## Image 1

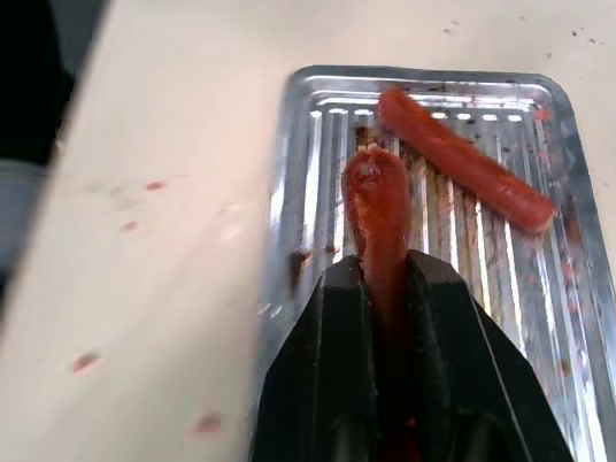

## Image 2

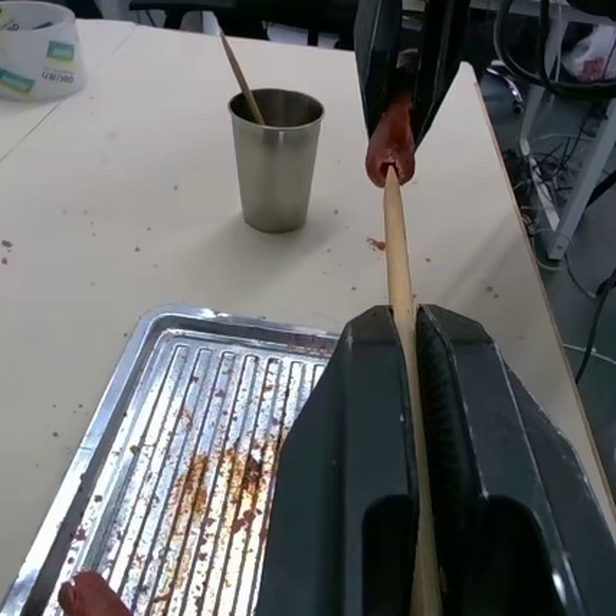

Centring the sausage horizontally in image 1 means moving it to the left.
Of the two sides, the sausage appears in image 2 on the left.
